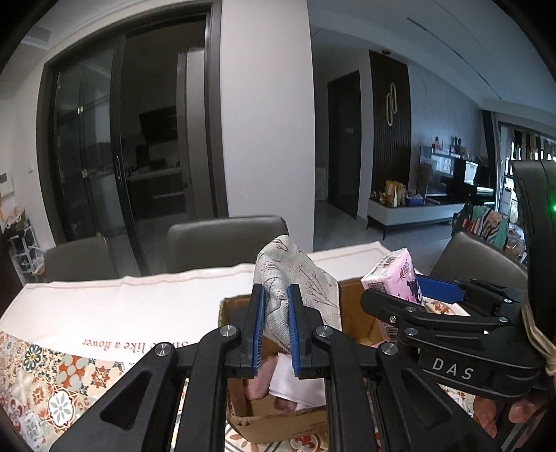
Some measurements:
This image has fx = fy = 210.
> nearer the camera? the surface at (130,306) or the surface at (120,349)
The surface at (120,349)
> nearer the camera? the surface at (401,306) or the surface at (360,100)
The surface at (401,306)
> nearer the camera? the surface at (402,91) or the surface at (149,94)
The surface at (402,91)
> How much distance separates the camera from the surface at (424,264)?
5.7 feet
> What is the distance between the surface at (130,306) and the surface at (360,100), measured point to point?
9.6 feet
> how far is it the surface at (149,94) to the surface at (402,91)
11.7 feet
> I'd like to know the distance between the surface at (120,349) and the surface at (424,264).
7.5 feet
